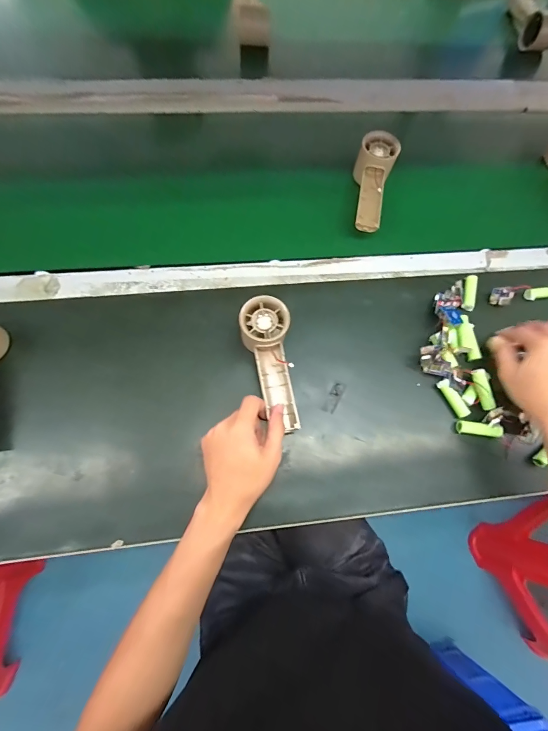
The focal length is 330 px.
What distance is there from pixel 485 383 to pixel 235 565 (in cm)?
45.5

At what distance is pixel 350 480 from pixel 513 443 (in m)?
0.210

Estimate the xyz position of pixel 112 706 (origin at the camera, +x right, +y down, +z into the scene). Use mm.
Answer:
(-142, 300, 287)

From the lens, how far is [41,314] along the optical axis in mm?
418

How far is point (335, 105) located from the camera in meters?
0.615

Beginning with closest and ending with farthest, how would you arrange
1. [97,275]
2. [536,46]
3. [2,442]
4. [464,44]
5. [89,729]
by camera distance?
[89,729] < [2,442] < [97,275] < [536,46] < [464,44]

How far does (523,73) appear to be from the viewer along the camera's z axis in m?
0.734

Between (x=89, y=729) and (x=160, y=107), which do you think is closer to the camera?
(x=89, y=729)

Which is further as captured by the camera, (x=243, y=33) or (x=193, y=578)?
(x=243, y=33)

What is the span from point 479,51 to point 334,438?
1022 millimetres

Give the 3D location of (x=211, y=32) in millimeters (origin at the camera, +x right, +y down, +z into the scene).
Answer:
(-200, -1054, 1034)

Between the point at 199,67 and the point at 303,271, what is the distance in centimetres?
115.4

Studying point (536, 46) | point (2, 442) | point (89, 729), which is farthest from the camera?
point (536, 46)

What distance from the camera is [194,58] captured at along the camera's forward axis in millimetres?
1146

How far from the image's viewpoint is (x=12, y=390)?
39.6 centimetres

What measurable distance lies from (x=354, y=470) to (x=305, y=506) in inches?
2.86

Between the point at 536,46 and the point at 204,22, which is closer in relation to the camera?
the point at 536,46

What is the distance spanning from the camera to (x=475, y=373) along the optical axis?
15.68 inches

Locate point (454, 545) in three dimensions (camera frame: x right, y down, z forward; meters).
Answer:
(0.606, 0.605, 1.095)

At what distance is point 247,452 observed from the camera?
0.323 meters

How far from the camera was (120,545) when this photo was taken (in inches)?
13.63

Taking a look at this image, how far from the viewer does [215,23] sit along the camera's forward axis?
100.9cm

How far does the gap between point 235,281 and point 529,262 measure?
0.442m
